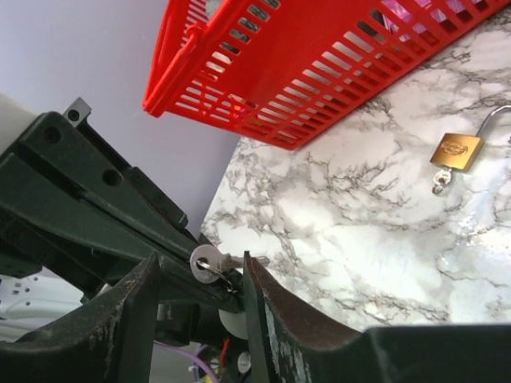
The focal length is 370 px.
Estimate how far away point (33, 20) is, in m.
0.61
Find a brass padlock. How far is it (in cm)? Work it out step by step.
Pixel: (456, 152)
Endpoints: (449, 133), (478, 153)
Apparent size = √((478 − 449)² + (153 − 133)²) = 35 px
True size ≈ 3.3 cm
Depth = focal length × true size / apparent size = 370 × 3.3 / 35 = 34.9 cm
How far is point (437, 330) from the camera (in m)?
0.03
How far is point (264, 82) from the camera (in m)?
0.43
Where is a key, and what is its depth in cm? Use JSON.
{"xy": [209, 264], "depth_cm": 15.8}
